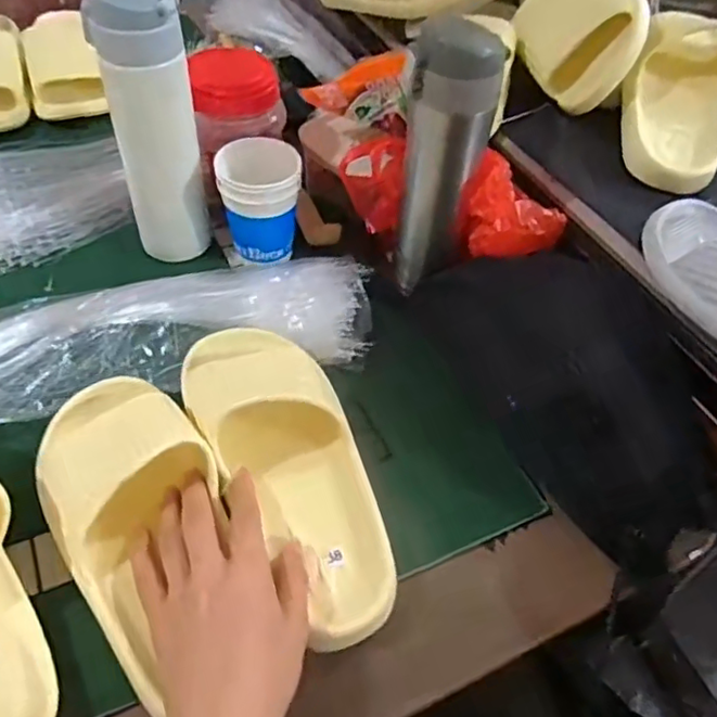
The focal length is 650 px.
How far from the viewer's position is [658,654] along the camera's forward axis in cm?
104.7

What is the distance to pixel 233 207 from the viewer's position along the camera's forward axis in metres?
0.56

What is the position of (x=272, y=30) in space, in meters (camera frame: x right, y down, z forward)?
(-0.119, -0.453, 0.901)

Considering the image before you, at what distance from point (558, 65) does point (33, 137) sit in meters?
0.57

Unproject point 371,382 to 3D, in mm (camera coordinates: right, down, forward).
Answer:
(11, 19, 526)

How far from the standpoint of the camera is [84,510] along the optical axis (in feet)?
1.26

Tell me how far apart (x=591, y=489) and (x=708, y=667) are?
2.813 feet

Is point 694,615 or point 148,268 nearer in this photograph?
point 148,268

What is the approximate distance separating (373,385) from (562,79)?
1.102 feet

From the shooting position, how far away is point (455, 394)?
507 mm

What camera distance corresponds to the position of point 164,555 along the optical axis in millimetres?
380

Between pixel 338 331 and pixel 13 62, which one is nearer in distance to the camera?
pixel 338 331

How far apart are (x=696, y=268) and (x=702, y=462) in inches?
5.47

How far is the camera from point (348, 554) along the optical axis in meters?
0.41

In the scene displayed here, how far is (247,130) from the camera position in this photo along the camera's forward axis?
63.8 cm

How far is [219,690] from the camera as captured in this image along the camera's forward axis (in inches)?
12.43

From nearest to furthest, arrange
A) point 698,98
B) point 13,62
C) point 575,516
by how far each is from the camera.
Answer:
point 575,516 → point 698,98 → point 13,62

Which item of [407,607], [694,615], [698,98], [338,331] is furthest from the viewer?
[694,615]

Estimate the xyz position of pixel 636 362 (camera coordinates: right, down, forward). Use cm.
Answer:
(19.5, 0.3, 45.6)

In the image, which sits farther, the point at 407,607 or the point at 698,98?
the point at 698,98

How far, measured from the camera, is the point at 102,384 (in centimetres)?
47.3

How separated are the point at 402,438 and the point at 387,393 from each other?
4.5 cm

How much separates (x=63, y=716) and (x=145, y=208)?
0.39 meters
